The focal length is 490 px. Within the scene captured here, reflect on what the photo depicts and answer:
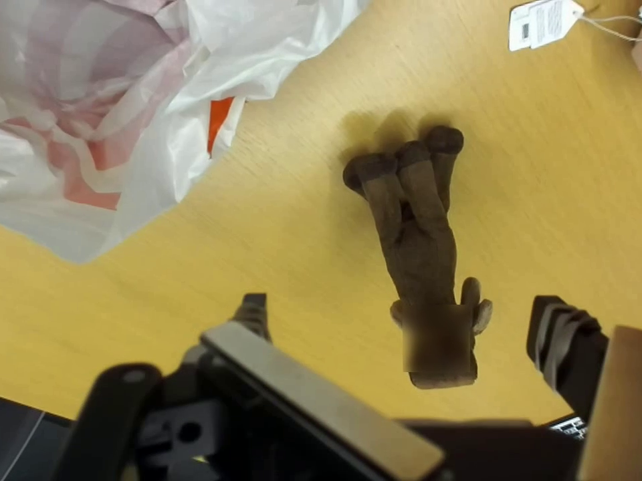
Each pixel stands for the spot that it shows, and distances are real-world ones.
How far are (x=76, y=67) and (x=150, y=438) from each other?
339mm

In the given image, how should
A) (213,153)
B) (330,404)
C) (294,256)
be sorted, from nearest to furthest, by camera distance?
1. (330,404)
2. (213,153)
3. (294,256)

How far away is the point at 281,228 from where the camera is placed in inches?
18.87

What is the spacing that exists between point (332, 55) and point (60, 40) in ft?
0.631

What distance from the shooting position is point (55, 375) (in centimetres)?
59.1

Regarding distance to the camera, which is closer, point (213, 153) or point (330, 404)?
point (330, 404)

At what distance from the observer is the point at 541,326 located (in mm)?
157

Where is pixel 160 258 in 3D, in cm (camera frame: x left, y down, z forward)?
(16.1, 1.8, 48.6)

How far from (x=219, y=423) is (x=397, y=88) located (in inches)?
13.33

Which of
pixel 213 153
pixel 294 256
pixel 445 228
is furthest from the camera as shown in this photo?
pixel 294 256

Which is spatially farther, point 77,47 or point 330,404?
point 77,47

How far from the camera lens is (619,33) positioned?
1.258ft

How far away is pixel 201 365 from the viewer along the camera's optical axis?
0.111 meters

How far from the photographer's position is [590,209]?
506 millimetres

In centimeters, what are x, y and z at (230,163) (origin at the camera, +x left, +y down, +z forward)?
(7.9, -6.7, 42.5)

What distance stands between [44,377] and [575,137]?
0.638m

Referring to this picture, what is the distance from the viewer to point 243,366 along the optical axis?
107 mm

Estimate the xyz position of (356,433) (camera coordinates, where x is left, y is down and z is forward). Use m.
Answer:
(-0.006, 0.032, 0.082)

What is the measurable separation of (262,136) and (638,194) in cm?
37.7

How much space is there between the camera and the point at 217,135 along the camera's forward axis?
0.315 meters

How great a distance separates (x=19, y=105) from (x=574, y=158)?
1.512 feet

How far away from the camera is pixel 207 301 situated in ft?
1.758

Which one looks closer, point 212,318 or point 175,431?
point 175,431
